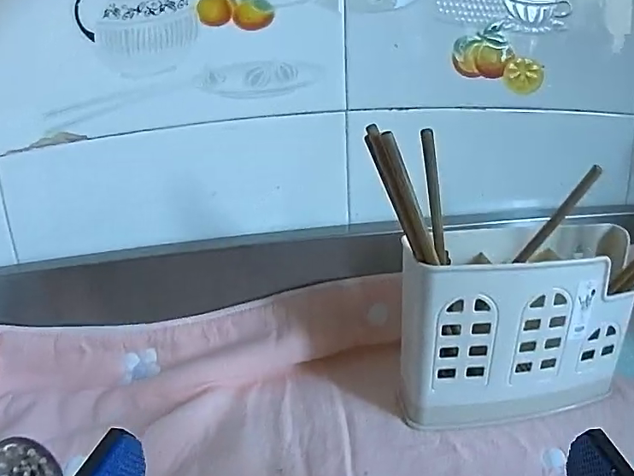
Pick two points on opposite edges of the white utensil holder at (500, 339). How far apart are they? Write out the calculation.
True size ≈ 15.4 cm
Edge pixels: (513, 226), (524, 417)
Size in the image = sqrt((524 - 513)^2 + (417 - 226)^2) = 191 px
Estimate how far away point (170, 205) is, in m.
0.447
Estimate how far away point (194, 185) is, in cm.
44.5
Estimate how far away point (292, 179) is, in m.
0.463
